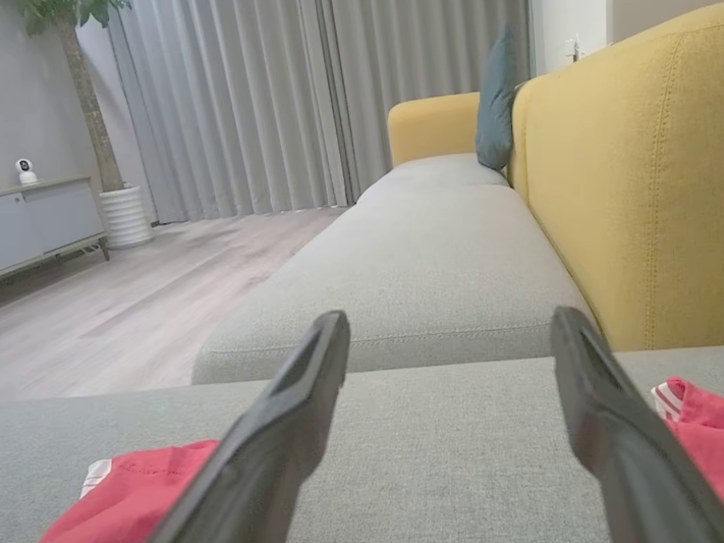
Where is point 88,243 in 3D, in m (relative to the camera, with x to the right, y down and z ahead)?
(-1.529, -0.152, 3.093)

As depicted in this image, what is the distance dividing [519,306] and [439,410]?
1.001ft

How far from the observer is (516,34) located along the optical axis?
10.882 feet

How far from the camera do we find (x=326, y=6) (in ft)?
11.823

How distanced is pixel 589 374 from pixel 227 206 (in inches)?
166.94

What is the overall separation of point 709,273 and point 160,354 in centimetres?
152.8

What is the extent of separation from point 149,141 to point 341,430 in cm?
420.8

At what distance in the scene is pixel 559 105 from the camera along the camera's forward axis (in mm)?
922

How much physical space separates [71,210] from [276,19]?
186.7 cm

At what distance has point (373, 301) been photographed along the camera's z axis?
0.705 m

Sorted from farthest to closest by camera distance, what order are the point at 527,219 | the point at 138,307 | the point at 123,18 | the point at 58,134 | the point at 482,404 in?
the point at 123,18 > the point at 58,134 > the point at 138,307 > the point at 527,219 > the point at 482,404

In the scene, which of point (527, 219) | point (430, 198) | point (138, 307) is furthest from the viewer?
point (138, 307)

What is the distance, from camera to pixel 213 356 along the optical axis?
0.704 m

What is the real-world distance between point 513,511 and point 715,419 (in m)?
0.124

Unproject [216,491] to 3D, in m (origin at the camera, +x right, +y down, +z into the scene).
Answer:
(-0.019, 0.030, 0.070)

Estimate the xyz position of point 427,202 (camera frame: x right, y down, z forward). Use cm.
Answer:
(18.0, -19.1, 138.4)

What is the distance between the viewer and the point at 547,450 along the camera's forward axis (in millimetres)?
302

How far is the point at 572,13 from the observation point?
2.051 metres

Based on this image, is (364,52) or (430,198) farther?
(364,52)

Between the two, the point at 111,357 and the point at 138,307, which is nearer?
the point at 111,357

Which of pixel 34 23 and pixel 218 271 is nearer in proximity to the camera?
pixel 218 271

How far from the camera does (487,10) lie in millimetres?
3402

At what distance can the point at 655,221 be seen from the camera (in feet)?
1.617
